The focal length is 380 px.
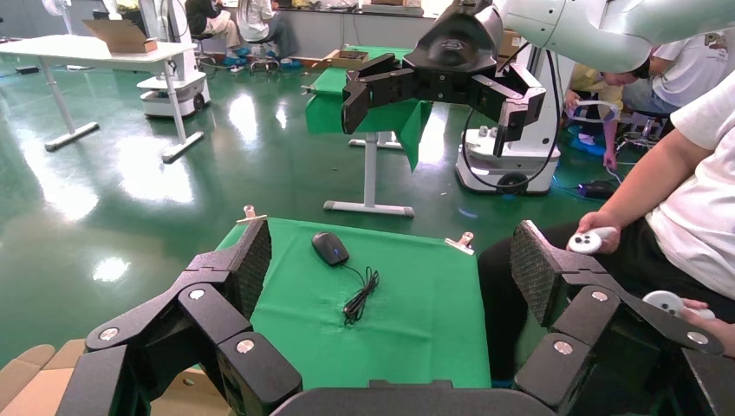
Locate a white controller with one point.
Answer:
(587, 240)

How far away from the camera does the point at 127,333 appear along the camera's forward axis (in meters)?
0.090

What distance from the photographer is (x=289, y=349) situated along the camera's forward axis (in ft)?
2.200

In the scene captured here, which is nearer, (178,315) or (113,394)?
(113,394)

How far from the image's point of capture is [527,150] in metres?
2.282

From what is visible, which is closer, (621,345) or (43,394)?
(621,345)

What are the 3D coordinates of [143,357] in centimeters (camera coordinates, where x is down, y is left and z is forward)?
(3.6, 5.5, 9.2)

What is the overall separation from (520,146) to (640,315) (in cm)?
239.3

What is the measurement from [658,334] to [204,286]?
4.73 inches

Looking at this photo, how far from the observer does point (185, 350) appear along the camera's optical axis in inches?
3.95

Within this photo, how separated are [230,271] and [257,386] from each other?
5.0 cm

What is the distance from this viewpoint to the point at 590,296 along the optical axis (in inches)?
4.02

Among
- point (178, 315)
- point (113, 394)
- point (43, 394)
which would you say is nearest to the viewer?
point (113, 394)

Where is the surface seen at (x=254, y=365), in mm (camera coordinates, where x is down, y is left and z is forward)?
(32, 24, 80)

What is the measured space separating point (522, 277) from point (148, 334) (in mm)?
126

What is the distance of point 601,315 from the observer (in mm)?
95

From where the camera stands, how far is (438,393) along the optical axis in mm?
70

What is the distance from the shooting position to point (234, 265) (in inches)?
4.72
